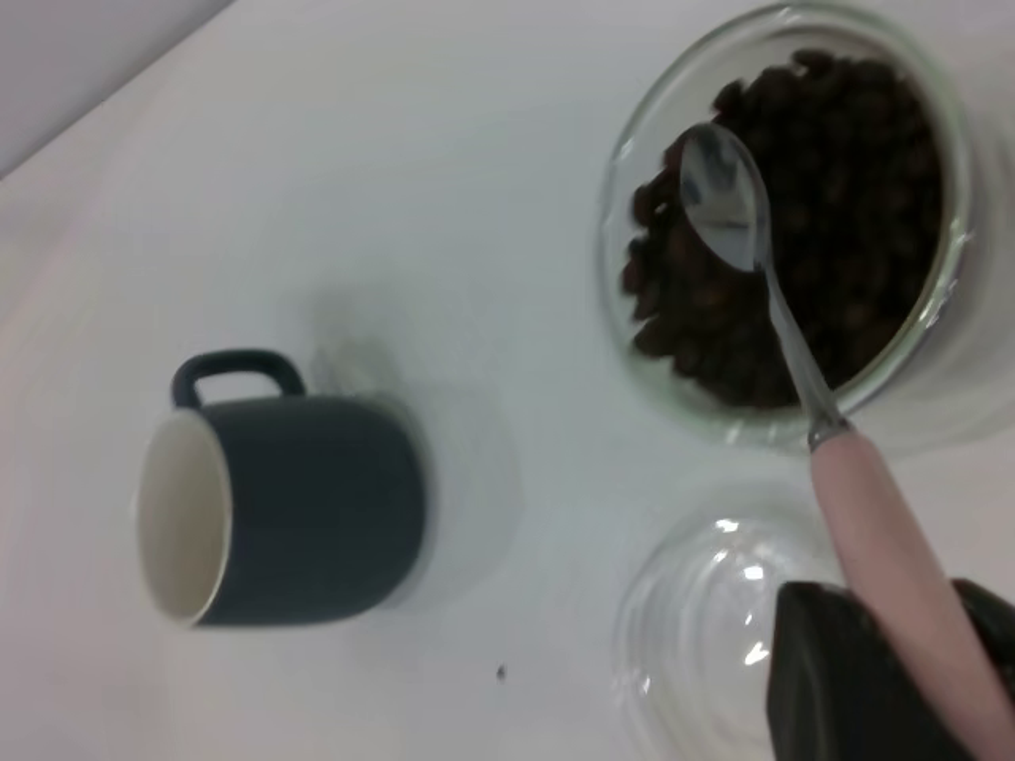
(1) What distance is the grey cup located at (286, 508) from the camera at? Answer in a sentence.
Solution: The depth of the grey cup located at (286, 508) is 339 millimeters.
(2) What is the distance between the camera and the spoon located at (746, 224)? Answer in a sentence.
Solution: The spoon located at (746, 224) has a depth from the camera of 205 millimeters.
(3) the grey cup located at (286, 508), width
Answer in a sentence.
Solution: The estimated width of the grey cup located at (286, 508) is 112 millimeters.
